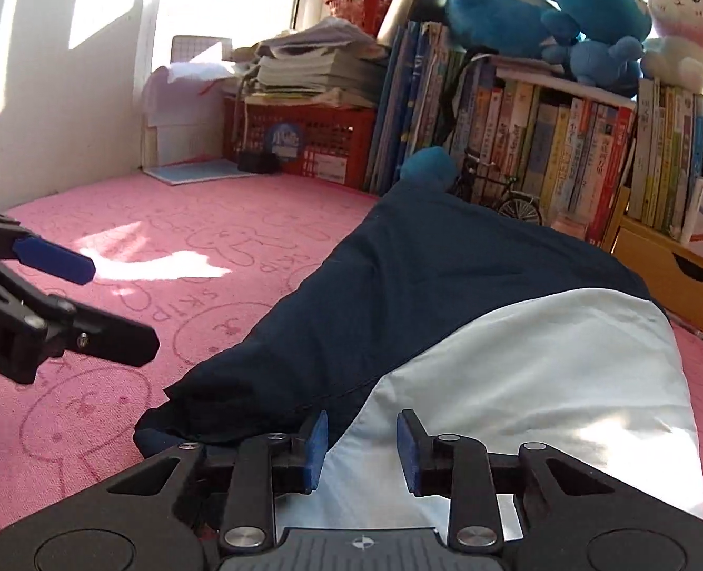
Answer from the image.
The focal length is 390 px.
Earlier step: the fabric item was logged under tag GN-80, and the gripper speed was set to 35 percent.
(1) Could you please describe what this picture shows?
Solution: A black gripper with blue-tipped fingers is in front of a navy and white piece of fabric on a pink surface, with books, a red basket and plush toys in the background.
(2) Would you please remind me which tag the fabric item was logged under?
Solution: GN-80
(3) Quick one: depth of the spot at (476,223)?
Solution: Around 0.242 metres.
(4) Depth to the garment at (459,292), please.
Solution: Around 0.202 metres.
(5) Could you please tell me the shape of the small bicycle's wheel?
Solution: Round, like a circle
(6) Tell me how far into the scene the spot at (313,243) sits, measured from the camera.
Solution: Around 0.389 metres.
